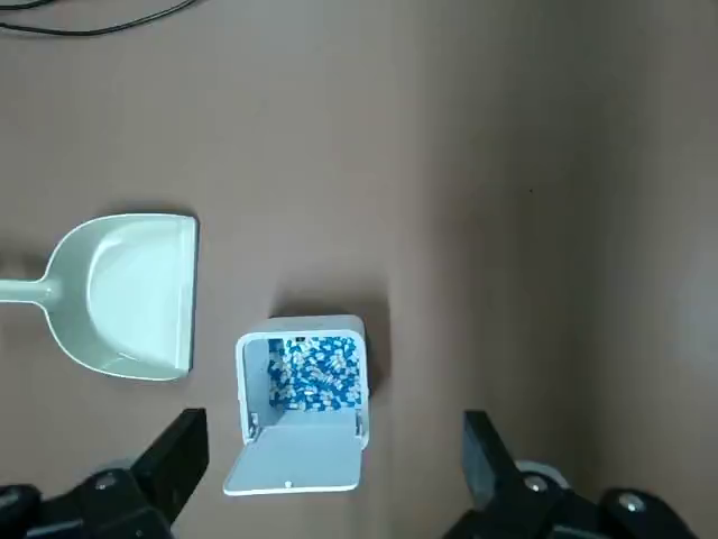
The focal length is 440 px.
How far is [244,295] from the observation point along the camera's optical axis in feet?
2.017

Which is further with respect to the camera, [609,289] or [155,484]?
[609,289]

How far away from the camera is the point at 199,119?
23.35 inches

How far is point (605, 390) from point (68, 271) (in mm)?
765

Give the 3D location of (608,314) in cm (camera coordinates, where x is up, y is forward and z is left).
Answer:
(-5.5, 60.4, -34.6)

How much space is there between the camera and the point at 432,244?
0.601 m

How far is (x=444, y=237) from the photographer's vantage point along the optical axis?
0.600 m

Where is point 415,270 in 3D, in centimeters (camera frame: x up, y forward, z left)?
(0.8, 60.5, -7.6)

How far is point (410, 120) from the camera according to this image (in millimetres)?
587

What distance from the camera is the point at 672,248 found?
23.35 inches

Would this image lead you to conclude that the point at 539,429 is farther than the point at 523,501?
Yes

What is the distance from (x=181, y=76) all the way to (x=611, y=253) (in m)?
0.637

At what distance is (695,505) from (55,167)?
3.381 ft

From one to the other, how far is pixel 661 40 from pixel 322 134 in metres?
0.463

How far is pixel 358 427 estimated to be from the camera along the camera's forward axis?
508 mm

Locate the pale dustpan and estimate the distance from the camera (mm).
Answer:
(129,294), 618 mm

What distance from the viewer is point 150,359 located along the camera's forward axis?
2.056 feet
